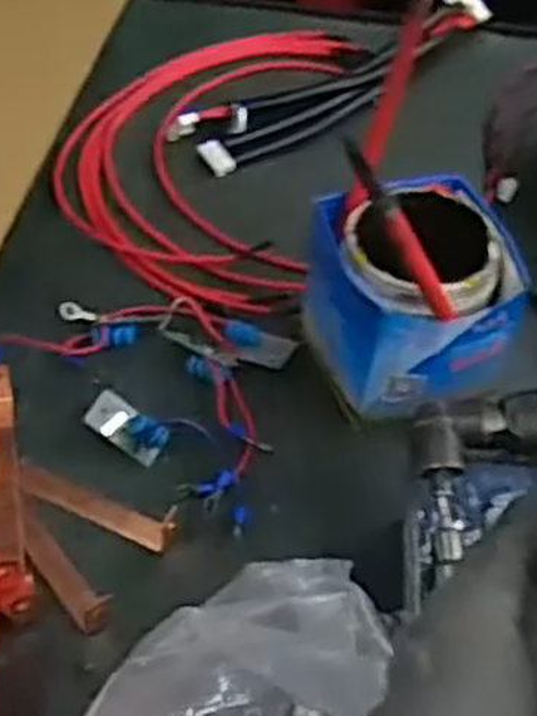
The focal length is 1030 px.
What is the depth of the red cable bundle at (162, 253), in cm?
76.9
